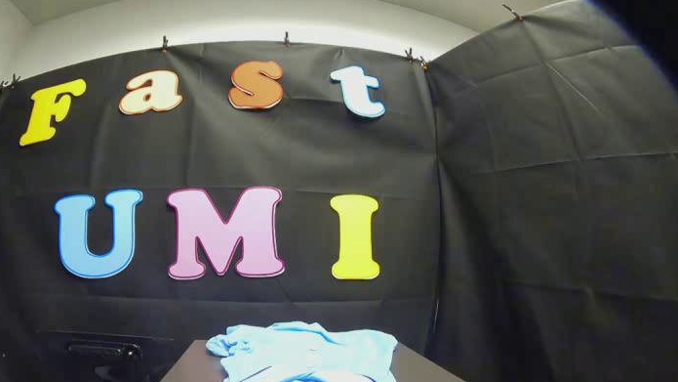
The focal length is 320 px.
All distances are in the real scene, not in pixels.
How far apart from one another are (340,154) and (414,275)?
552 millimetres

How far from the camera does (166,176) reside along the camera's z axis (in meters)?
0.93

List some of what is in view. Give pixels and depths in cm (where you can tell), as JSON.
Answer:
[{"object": "booth wall", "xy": [562, 225]}, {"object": "light blue shirt", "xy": [303, 372], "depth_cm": 31.6}]

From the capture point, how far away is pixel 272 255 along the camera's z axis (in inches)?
37.58

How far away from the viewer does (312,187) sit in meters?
1.07

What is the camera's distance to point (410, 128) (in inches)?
49.19

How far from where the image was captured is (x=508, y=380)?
732mm

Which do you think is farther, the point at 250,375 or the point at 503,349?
the point at 503,349

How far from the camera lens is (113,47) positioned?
3.397ft

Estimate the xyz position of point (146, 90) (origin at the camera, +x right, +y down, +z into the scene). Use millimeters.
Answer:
(-669, -486, 1000)

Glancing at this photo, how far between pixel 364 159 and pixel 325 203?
24.5cm

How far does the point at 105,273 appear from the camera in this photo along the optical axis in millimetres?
758

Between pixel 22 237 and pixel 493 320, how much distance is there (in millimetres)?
1642

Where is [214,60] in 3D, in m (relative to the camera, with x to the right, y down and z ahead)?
(-0.436, -0.623, 1.102)

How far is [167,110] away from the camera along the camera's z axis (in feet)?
3.27

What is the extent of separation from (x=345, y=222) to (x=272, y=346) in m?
0.68

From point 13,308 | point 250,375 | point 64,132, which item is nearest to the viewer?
point 250,375

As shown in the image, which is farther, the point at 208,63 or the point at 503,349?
the point at 208,63
